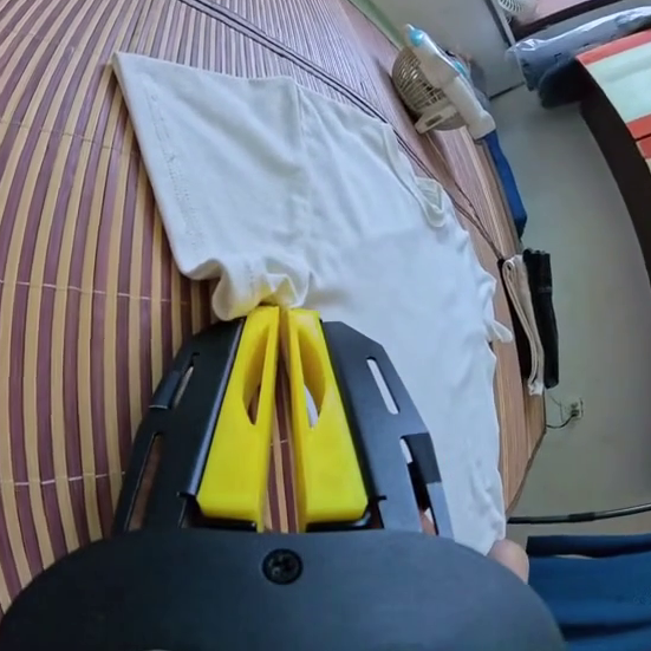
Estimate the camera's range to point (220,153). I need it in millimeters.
222
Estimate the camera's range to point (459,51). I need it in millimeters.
1456
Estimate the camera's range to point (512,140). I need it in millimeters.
1853
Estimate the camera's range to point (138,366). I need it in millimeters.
154
